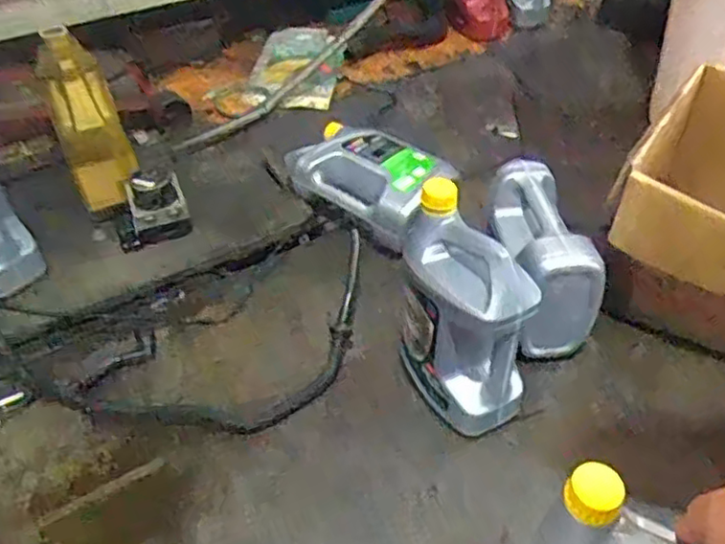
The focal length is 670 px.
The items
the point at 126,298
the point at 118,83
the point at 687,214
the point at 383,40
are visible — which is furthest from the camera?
the point at 383,40

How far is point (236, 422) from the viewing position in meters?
0.957

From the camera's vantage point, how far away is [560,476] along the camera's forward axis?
856 mm

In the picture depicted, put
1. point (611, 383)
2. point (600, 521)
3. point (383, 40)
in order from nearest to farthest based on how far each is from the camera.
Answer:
point (600, 521) < point (611, 383) < point (383, 40)

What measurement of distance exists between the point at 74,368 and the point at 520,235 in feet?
2.335

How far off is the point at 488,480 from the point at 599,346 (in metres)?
0.302

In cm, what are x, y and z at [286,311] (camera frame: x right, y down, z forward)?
(-12.7, 6.7, 113.2)

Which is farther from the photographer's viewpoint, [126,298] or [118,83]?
[118,83]

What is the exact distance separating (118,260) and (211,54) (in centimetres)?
98.5

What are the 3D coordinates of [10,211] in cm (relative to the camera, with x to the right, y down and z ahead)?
(-59.4, -10.3, 115.3)

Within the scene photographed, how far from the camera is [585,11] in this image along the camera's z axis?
5.795 feet

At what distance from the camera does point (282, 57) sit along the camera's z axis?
67.08 inches

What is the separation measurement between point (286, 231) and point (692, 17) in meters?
0.826

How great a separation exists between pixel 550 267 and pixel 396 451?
321mm

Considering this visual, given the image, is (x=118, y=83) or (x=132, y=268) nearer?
(x=132, y=268)

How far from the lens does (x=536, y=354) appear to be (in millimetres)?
996

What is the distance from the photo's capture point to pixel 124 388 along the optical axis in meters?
1.024

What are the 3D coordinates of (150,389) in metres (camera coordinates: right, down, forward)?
(-0.322, 0.179, 1.032)

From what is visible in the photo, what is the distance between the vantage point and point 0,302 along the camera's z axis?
1096mm

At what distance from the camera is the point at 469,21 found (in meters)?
1.713

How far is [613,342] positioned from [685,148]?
12.31 inches

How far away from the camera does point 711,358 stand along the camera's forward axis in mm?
965

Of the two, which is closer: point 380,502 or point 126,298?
point 380,502
